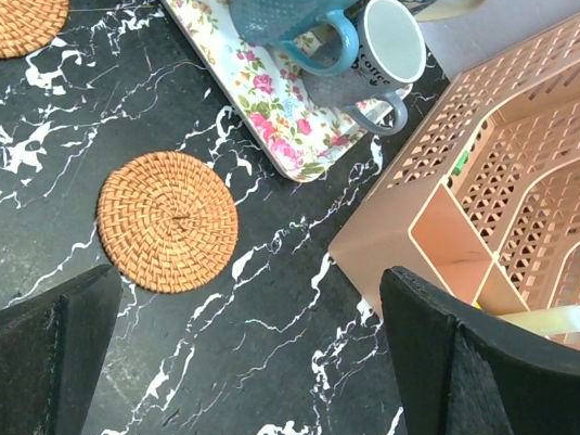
Operator: Seen from the wrist camera, if the blue handle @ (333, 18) were carried over to a box held by the gripper, which way would the blue handle move, right or left?
Robot: left
Operator: Which side of the blue handle do I put my fingers on to slide it closer to the gripper, left or right, in the camera view?
Robot: right
